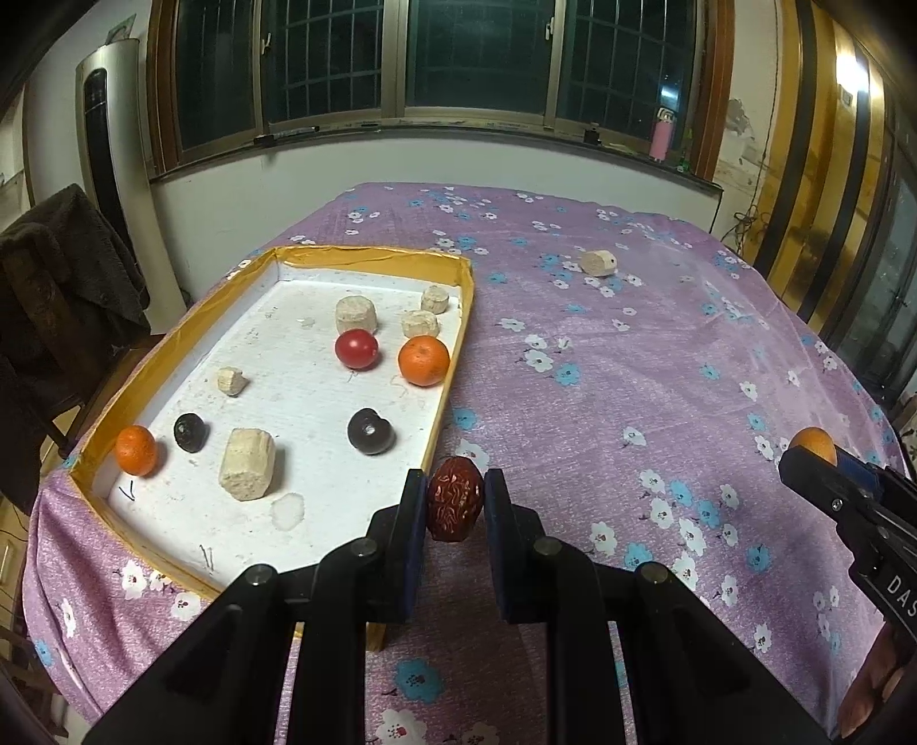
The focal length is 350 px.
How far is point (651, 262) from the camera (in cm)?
43.4
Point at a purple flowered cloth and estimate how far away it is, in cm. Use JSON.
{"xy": [631, 373], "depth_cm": 26.4}
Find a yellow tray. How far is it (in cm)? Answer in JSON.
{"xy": [367, 255], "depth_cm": 32.1}
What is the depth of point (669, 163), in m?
0.970
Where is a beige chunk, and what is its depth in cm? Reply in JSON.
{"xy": [598, 262], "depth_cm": 37.0}
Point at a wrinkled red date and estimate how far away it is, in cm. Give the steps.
Location: (454, 497)
Endpoints: (454, 543), (456, 456)
Apparent span = sqrt((456 - 454)^2 + (543 - 456)^2) = 87 px
Real span ≈ 3.0 cm
Distance from the camera = focal length * real span / apparent span = 350 * 3.0 / 87 = 12.1 cm
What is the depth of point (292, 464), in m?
0.191
